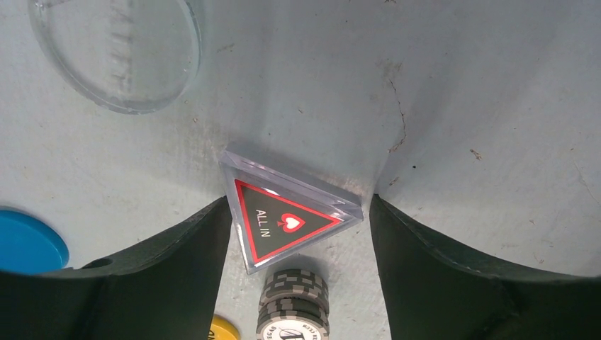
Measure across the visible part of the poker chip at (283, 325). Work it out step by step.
Physical size ≈ 3.6 cm
Endpoints: (258, 325), (326, 325)
Size in pixels = 326 - 258 = 68 px
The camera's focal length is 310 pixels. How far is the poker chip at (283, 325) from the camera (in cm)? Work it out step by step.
Distance = focal length · physical size / size in pixels = 310 · 3.6 / 68 = 16.4 cm
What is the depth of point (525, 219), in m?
0.152
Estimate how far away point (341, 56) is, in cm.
11.7
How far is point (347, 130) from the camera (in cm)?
13.2
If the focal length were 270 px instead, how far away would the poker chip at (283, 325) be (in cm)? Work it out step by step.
Distance = focal length · physical size / size in pixels = 270 · 3.6 / 68 = 14.3 cm
